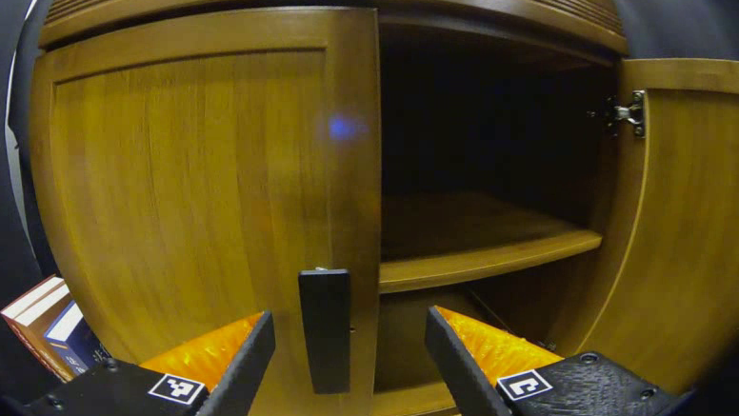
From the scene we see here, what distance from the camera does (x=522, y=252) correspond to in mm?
232

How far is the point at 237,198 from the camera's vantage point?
0.516 feet

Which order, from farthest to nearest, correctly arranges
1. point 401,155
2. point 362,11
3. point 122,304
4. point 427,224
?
point 401,155 > point 427,224 > point 122,304 > point 362,11

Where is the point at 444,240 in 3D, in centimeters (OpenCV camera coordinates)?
(6.8, 3.4, 26.9)

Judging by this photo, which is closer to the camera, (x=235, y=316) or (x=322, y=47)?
(x=322, y=47)

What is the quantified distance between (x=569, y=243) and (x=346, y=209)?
216 millimetres

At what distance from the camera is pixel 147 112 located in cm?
12.6

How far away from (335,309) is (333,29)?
0.578 ft

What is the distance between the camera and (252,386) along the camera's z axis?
0.099m

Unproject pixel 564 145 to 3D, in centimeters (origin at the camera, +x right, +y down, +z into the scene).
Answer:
(22.3, -7.5, 28.8)

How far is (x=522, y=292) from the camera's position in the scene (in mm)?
421

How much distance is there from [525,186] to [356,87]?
0.312m

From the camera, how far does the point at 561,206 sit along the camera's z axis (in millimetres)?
307

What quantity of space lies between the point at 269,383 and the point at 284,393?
0.025m

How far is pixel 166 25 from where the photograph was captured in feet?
0.354

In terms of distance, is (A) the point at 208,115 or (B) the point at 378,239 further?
(B) the point at 378,239

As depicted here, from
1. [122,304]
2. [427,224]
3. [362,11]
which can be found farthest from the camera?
[427,224]

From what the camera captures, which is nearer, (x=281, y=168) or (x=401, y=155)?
(x=281, y=168)

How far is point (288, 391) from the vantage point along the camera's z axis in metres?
0.226

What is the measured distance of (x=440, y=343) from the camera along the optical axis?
126 millimetres

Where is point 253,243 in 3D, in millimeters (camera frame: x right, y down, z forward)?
(-67, 25, 169)

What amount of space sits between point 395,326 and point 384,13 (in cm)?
50.1
